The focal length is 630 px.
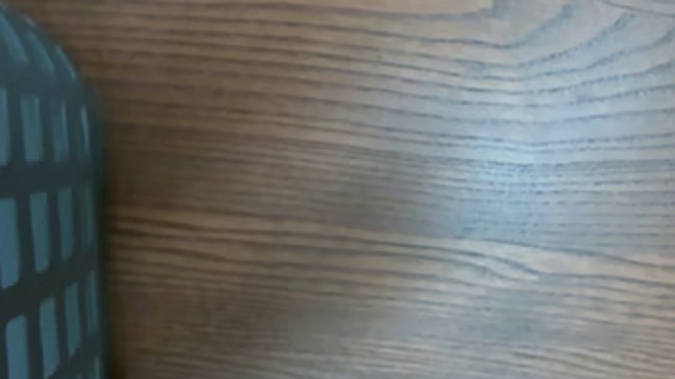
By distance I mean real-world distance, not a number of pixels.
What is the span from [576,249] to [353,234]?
4.46 inches

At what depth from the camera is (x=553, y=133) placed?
0.304m

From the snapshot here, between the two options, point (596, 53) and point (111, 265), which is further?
point (111, 265)

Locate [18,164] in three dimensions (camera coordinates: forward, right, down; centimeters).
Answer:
(21.4, -10.0, -0.8)

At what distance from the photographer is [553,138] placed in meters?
0.304

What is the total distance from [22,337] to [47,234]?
3.9 centimetres

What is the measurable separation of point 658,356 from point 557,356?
2.12 inches

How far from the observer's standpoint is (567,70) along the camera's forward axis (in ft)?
0.990

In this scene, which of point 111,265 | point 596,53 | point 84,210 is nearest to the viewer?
point 84,210

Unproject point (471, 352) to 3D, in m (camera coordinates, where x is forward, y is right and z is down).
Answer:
(0.315, 0.069, 0.083)

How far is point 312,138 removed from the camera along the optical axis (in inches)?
12.32

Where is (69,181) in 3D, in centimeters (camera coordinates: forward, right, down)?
(25.7, -10.2, -0.3)

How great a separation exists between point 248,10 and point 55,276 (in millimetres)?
148

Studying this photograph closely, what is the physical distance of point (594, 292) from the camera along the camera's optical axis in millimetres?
309

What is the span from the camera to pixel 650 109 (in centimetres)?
30.0

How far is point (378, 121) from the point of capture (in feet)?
1.017

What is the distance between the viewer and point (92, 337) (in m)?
0.287

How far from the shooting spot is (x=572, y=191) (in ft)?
1.003

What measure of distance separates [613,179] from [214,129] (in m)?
0.199

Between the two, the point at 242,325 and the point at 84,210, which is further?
the point at 242,325

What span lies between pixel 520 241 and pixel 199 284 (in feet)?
0.529

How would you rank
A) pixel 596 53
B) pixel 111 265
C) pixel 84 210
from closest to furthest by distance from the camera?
pixel 84 210
pixel 596 53
pixel 111 265

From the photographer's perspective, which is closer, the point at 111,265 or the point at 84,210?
the point at 84,210
